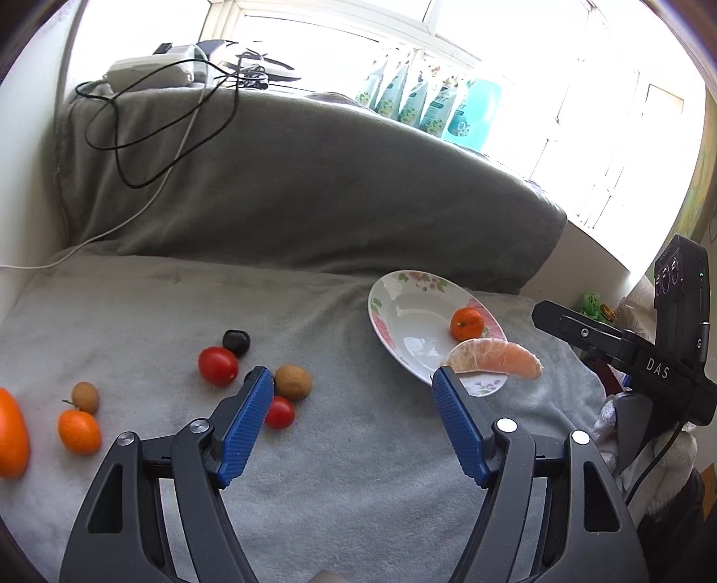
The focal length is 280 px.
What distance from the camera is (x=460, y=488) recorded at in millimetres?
174

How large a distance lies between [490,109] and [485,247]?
0.414 meters

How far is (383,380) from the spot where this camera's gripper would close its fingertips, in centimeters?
12.6

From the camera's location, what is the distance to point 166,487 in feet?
0.387

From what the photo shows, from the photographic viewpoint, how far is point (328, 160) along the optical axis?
0.275 meters

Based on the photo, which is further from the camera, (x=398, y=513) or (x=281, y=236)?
(x=281, y=236)

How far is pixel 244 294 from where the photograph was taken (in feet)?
0.887

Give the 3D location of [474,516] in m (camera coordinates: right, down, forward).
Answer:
(0.097, 0.176, 0.155)

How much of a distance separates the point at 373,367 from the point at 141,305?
23.9cm

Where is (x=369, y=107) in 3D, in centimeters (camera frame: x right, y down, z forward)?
(3.9, -46.7, 55.8)

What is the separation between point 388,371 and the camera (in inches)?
10.10

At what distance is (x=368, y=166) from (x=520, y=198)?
25.2cm

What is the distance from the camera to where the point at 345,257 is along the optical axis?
0.368 m

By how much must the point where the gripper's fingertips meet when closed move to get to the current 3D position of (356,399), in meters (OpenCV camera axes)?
(0.003, 0.051, 0.092)

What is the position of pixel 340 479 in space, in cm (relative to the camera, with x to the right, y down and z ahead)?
(-0.9, 12.9, 16.6)

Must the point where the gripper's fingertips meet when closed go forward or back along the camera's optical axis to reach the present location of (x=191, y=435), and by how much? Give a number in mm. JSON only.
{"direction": "back", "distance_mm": 62}

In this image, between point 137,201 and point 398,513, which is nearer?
point 398,513

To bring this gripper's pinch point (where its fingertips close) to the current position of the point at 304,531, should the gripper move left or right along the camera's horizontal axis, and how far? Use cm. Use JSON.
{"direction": "left", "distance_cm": 3.1}

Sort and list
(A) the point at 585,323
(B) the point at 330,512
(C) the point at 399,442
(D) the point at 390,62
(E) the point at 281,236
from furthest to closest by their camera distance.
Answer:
1. (D) the point at 390,62
2. (E) the point at 281,236
3. (C) the point at 399,442
4. (B) the point at 330,512
5. (A) the point at 585,323

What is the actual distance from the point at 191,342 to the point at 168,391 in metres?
0.052

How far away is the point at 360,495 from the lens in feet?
0.523

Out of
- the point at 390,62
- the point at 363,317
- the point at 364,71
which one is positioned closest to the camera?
the point at 363,317

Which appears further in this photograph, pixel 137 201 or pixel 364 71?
pixel 364 71

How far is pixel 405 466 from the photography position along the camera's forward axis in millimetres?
186

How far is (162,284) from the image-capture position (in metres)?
0.240

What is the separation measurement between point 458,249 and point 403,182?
0.483 feet

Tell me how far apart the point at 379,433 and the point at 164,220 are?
32.9cm
